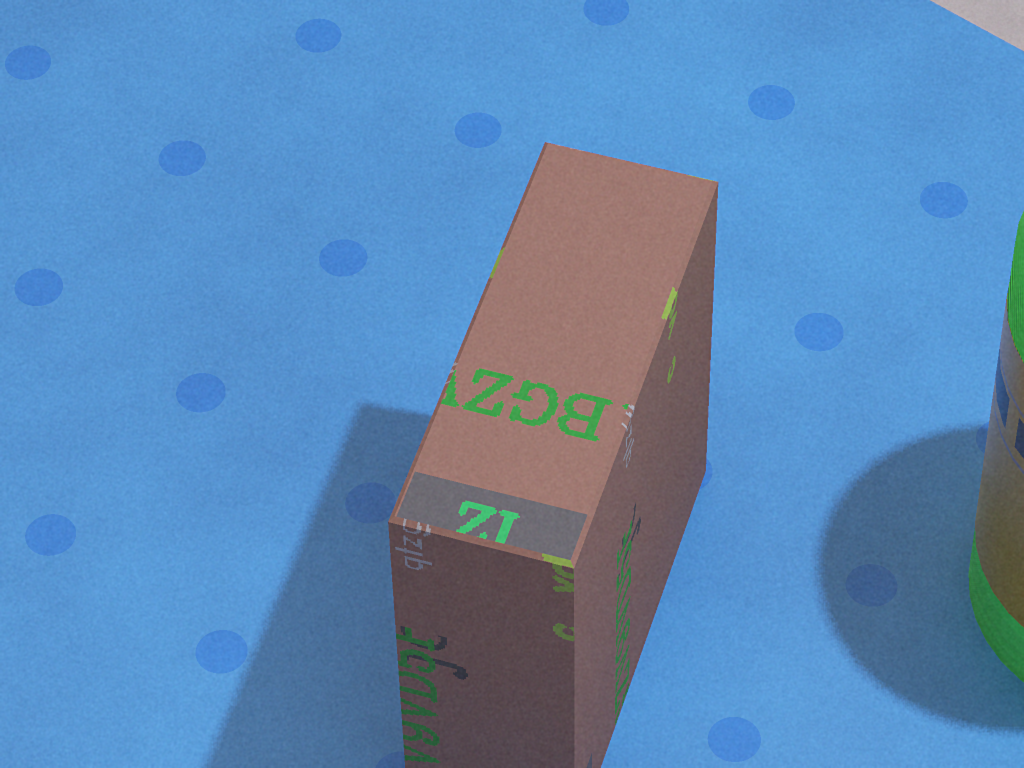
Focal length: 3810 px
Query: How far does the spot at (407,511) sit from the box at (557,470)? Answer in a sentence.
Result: My estimate is 0.024 metres.
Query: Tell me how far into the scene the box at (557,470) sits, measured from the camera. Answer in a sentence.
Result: I'd estimate 0.585 metres.
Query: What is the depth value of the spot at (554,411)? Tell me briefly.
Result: 0.592 metres from the camera.
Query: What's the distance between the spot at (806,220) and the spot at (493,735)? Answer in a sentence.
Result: I get 0.146 metres.
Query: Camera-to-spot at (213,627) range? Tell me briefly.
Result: About 0.666 metres from the camera.
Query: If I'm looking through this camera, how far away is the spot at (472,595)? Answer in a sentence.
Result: It's about 0.589 metres away.
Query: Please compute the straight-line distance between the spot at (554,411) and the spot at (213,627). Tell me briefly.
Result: About 0.102 metres, straight-line.
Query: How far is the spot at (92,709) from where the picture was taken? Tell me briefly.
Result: 0.656 metres.
